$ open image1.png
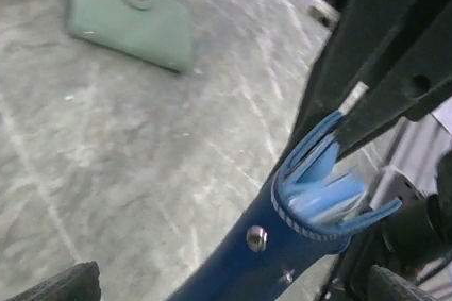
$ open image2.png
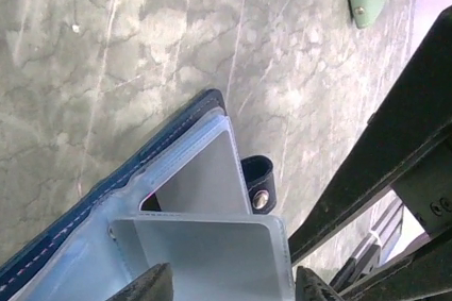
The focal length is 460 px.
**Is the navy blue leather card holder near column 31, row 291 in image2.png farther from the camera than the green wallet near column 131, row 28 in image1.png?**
No

